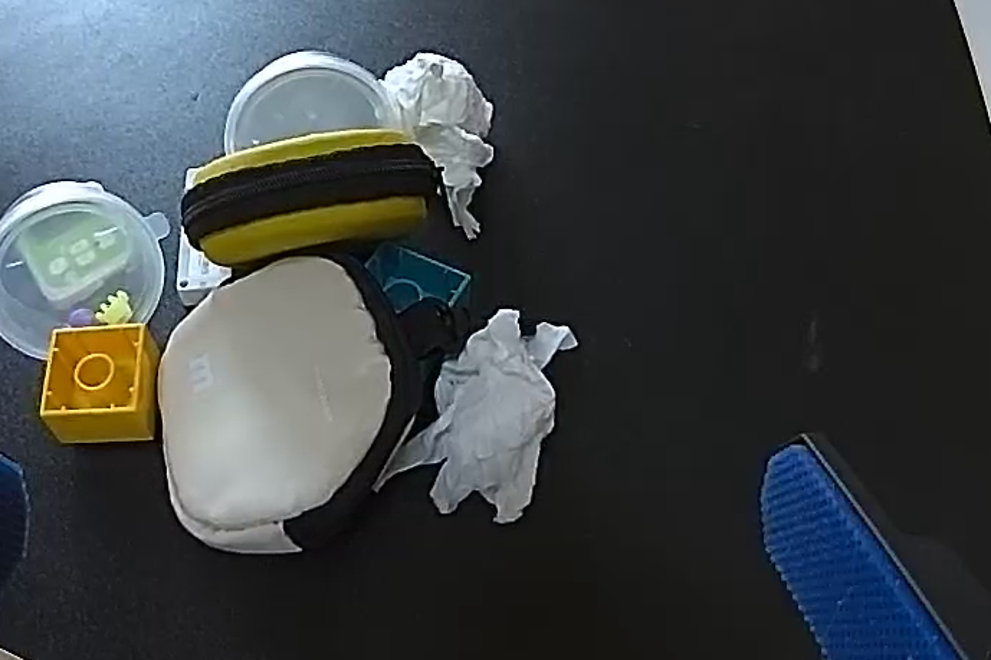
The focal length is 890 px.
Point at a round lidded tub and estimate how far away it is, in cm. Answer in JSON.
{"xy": [311, 104], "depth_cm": 29.5}
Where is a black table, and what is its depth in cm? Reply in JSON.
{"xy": [750, 133], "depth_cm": 33.4}
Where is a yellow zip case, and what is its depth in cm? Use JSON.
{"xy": [311, 193], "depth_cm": 24.0}
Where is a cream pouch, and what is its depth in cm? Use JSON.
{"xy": [282, 406], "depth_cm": 23.6}
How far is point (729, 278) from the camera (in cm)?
28.9
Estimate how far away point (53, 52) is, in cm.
40.1
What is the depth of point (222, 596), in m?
0.227
